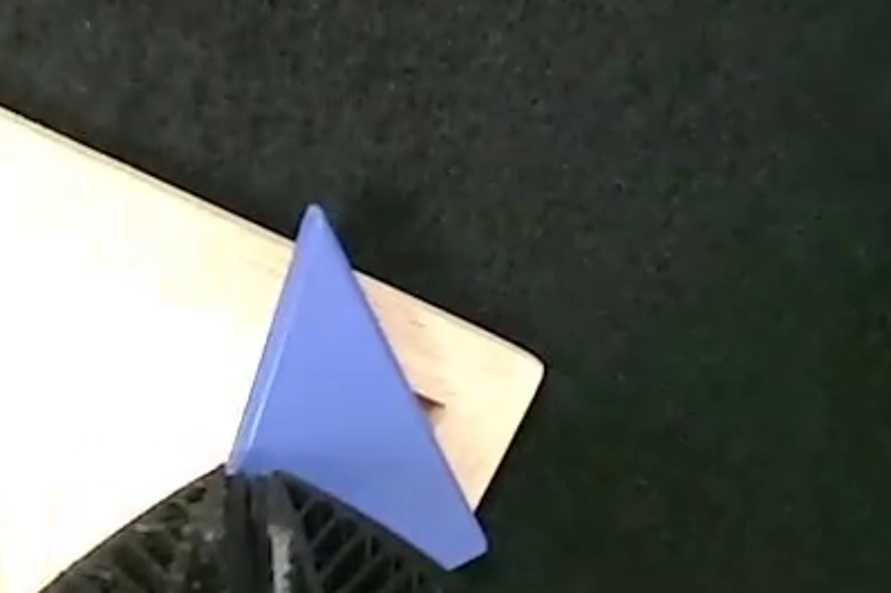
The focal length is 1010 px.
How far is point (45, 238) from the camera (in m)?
0.132
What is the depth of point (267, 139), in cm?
13.2
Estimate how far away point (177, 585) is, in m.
0.105
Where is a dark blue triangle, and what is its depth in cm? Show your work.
Pixel: (350, 415)
Endpoints: (229, 464), (402, 378)
Apparent size = sqrt((402 - 229)^2 + (464 - 378)^2) = 193 px
True size ≈ 2.5 cm
Distance from the camera = focal length * true size / apparent size = 1010 * 2.5 / 193 = 13.1 cm
